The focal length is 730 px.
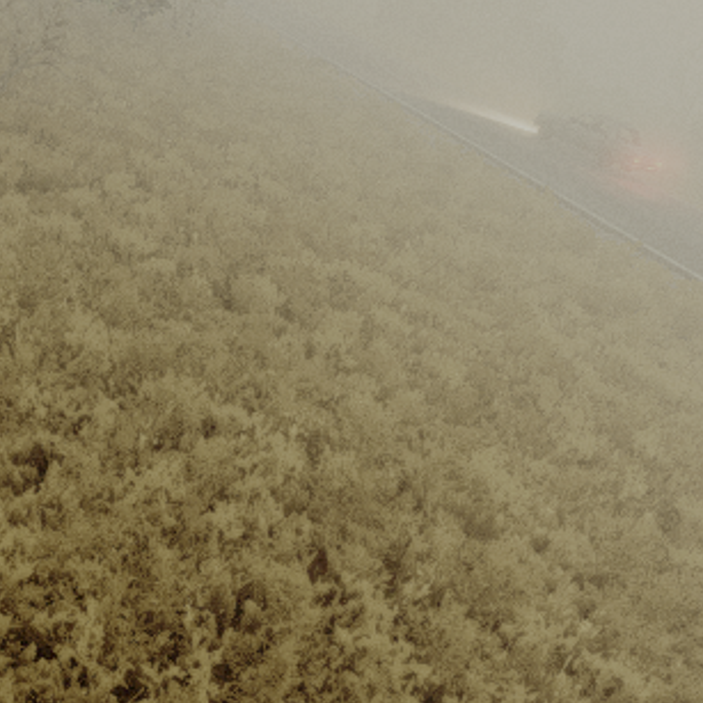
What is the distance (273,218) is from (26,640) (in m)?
8.22

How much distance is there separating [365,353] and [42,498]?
4.29m

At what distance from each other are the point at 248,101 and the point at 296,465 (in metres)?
14.7

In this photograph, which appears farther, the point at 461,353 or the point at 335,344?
the point at 461,353

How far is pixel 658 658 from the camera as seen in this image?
641 centimetres

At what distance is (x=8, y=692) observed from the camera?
11.8 feet

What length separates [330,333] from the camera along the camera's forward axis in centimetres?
852

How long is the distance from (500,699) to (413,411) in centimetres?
320

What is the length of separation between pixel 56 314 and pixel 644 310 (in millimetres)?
10502

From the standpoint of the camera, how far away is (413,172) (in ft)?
58.9

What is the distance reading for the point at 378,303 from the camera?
10.4 meters

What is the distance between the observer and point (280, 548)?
5.70 m

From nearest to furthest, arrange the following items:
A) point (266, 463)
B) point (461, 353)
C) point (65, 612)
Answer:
1. point (65, 612)
2. point (266, 463)
3. point (461, 353)

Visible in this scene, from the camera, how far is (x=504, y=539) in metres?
7.26

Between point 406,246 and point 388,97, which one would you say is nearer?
point 406,246

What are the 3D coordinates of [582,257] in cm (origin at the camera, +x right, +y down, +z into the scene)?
(428, -178, 1510)

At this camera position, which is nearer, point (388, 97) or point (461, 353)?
point (461, 353)

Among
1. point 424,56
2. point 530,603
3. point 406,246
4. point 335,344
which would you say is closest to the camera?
point 530,603

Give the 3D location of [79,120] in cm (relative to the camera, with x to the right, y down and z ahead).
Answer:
(-483, -410, 1244)

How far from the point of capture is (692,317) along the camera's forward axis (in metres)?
14.3

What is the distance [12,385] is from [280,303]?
4417mm

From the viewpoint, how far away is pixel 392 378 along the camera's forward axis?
28.1 ft
